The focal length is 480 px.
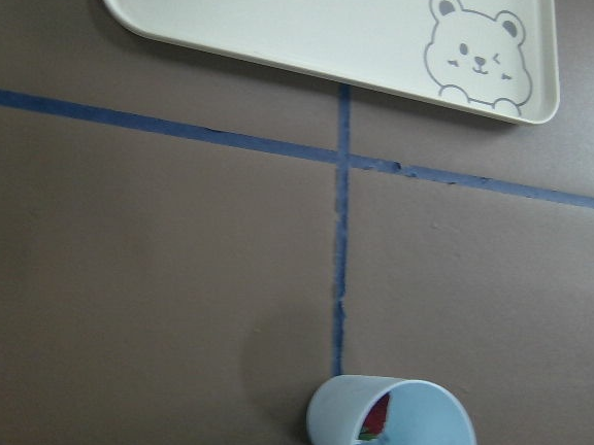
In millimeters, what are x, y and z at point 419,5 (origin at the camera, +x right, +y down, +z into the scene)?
(100, -179, 395)

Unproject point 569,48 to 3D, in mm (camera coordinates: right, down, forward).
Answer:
(252, -161, 446)

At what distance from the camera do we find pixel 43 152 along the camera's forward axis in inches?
11.39

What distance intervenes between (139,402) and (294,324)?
0.351ft

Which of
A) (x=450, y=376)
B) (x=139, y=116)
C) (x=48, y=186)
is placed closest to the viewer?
(x=48, y=186)

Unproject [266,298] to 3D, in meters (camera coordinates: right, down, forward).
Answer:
(-0.020, 0.051, 0.320)

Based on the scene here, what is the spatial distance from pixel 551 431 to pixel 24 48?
0.462 meters

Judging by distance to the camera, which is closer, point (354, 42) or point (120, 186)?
point (120, 186)

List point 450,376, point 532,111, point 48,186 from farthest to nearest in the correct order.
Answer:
point 532,111, point 450,376, point 48,186

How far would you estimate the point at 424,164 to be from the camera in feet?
1.231

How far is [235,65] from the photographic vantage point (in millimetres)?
337

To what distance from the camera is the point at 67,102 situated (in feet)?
0.975

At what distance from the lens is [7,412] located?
0.264 metres

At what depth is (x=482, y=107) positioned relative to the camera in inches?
15.63

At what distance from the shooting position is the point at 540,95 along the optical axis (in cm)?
42.2

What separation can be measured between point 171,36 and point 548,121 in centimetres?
31.3

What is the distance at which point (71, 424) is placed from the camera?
0.273 metres

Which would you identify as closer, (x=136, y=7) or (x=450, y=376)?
(x=136, y=7)

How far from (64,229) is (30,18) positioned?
0.137m

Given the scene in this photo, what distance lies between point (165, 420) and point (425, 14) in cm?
36.1

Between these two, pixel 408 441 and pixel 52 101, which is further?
pixel 408 441

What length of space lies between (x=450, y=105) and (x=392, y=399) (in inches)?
8.96

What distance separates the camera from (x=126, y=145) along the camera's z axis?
0.306 meters
